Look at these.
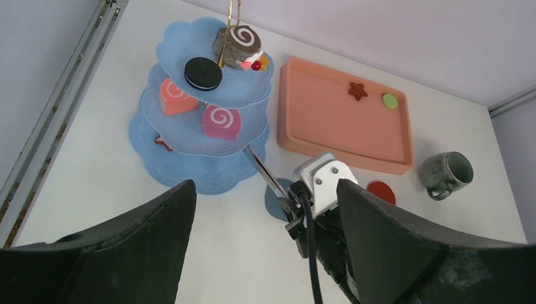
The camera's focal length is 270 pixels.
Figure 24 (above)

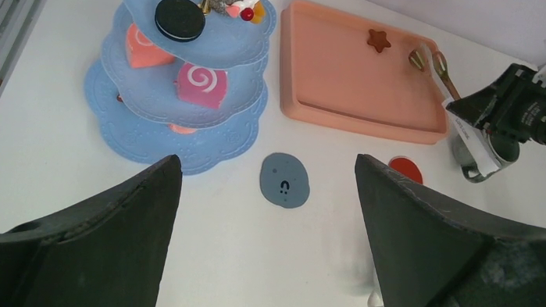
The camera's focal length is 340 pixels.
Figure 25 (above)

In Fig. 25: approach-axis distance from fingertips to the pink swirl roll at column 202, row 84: 0.20 m
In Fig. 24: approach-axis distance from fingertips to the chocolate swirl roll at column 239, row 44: 0.24 m
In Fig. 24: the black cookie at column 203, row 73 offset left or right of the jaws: 0.08 m to the left
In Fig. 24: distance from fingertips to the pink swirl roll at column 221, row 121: 0.27 m
